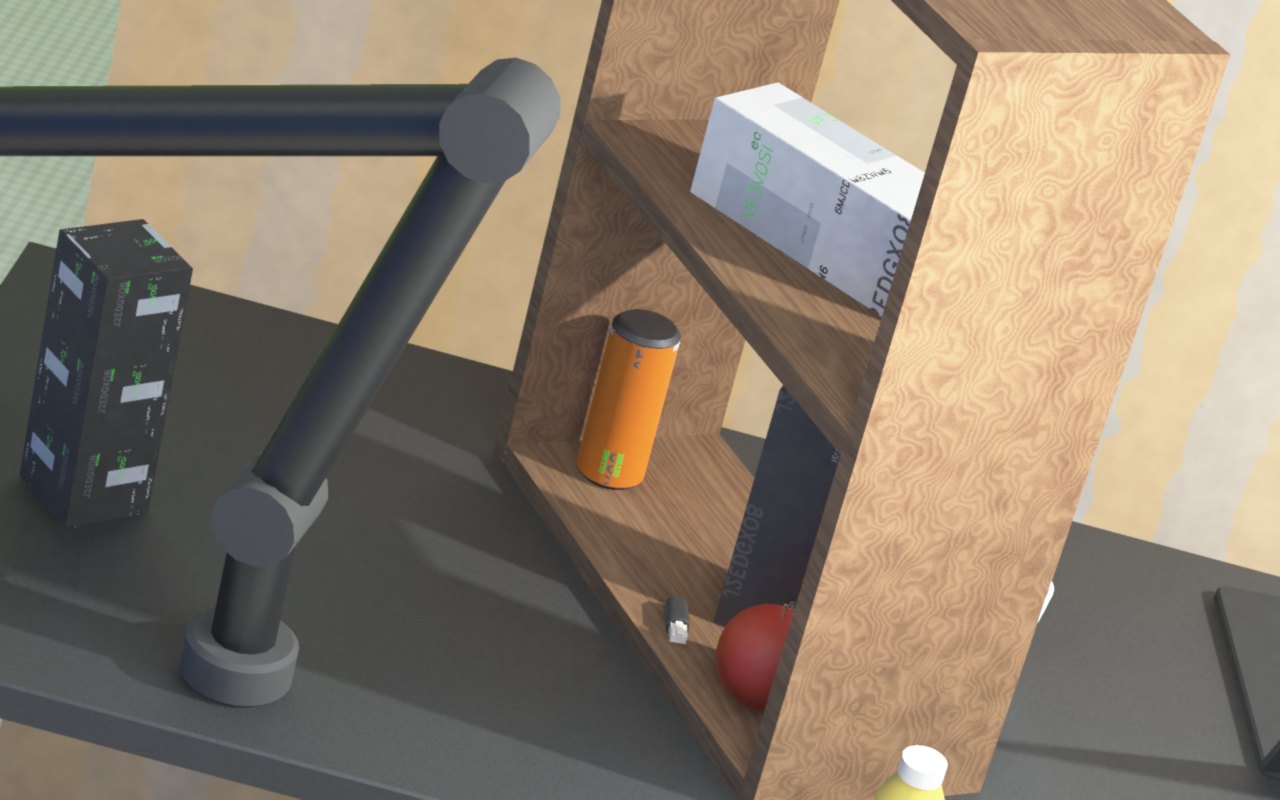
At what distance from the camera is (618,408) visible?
2658 mm

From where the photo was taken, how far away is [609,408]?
2.66 meters

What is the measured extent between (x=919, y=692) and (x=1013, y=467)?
18.3cm

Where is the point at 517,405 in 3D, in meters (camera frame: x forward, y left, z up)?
(2.704, 0.094, -0.004)

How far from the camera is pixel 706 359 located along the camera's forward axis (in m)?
2.76

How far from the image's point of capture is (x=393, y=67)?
3.03 m

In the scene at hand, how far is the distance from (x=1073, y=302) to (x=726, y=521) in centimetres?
50.1

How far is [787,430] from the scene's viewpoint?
248.3 centimetres

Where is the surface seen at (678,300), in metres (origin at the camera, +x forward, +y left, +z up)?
(2.714, -0.030, 0.076)

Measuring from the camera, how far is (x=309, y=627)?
2.48m

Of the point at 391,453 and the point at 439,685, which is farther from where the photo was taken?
the point at 391,453

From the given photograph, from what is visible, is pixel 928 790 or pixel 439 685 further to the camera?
pixel 439 685

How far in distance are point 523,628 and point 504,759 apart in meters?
0.16

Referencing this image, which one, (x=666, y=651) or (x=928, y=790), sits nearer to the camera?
(x=928, y=790)

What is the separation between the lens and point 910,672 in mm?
2395

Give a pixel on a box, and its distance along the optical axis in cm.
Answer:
(809, 188), 243.9 cm

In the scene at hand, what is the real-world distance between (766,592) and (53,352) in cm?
53.5

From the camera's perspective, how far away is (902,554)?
2.33m
